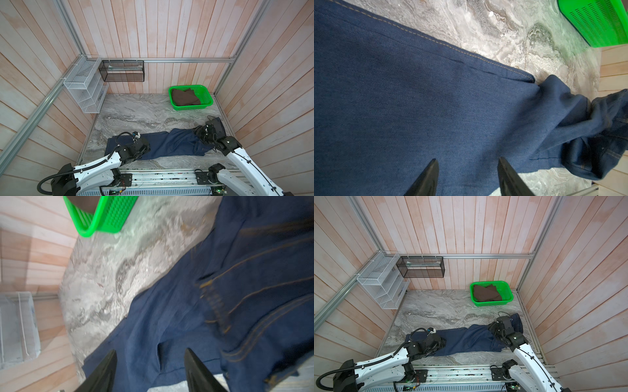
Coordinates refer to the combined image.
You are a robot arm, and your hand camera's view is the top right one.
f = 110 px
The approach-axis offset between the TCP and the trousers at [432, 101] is 6.5 cm.
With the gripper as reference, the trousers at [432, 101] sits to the left.
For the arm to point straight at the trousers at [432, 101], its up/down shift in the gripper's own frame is 2.4 cm up.
